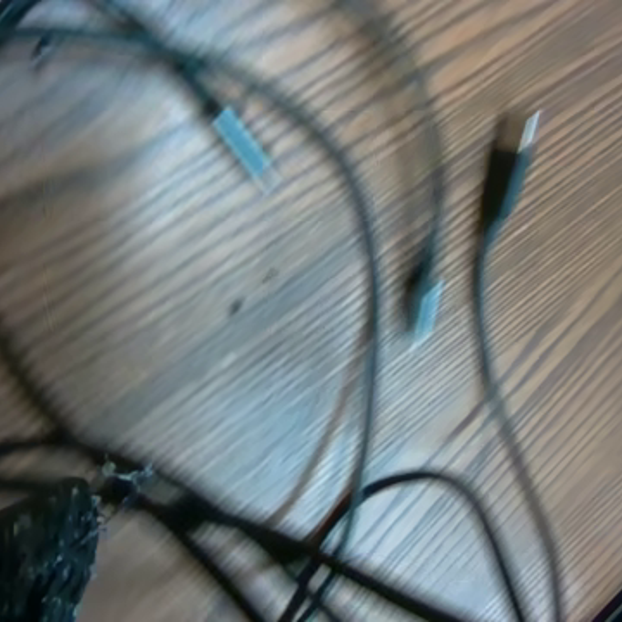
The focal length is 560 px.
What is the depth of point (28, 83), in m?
0.148
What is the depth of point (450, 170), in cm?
21.3
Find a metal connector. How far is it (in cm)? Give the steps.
Location: (237, 137)
Endpoints: (219, 114), (275, 185)
Apparent size = √((275 − 219)² + (185 − 114)²) = 90 px
Real size ≈ 2.7 cm
Depth = focal length × real size / apparent size = 560 × 2.7 / 90 = 16.8 cm
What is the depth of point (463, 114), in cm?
20.9
